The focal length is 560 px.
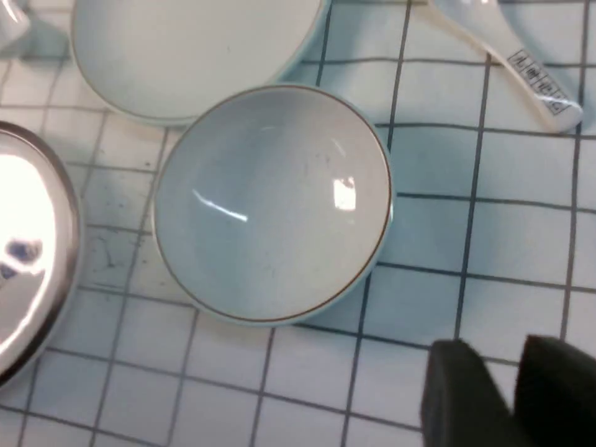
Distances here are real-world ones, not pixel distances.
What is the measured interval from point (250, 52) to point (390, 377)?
0.212 meters

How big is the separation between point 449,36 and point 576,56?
68mm

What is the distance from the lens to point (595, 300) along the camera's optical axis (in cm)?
27.4

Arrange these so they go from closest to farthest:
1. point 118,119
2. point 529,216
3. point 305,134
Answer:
point 529,216 < point 305,134 < point 118,119

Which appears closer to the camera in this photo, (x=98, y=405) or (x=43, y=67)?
(x=98, y=405)

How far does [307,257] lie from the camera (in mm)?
315

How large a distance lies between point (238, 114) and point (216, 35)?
7.7cm

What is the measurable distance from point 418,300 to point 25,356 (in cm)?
22.7

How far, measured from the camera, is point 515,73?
30.4cm

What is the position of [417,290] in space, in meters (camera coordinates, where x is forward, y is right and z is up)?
(0.297, 0.063, -0.036)

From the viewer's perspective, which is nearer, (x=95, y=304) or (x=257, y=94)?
(x=257, y=94)

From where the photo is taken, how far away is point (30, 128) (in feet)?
1.294

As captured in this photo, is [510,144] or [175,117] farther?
[175,117]

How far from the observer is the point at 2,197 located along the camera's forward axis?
14.88 inches

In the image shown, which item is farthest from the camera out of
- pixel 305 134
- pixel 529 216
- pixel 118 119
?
pixel 118 119

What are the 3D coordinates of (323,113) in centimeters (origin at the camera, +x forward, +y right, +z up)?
(31.2, 1.4, 6.1)

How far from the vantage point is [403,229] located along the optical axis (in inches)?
12.10

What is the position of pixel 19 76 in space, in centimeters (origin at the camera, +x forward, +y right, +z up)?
(41.0, -20.2, 10.7)

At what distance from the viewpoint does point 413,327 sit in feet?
0.963

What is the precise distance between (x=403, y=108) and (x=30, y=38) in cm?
28.3

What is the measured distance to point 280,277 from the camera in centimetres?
31.1

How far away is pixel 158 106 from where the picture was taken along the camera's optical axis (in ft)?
1.159

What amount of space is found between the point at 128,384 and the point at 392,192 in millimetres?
190
